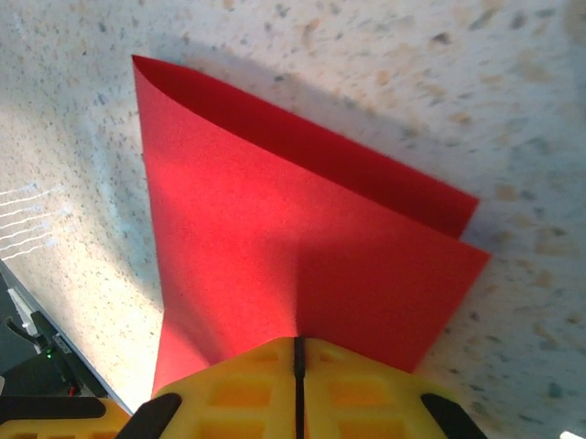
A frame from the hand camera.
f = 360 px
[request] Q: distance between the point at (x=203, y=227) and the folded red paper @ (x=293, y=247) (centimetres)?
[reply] 3.3 cm
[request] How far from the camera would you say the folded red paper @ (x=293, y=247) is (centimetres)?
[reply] 8.3 cm
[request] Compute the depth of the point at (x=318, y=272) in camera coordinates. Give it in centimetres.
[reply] 8.1 cm
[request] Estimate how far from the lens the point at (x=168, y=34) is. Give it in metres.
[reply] 0.093 m
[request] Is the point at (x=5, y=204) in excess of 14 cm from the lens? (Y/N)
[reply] Y
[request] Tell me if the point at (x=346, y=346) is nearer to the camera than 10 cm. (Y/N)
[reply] Y
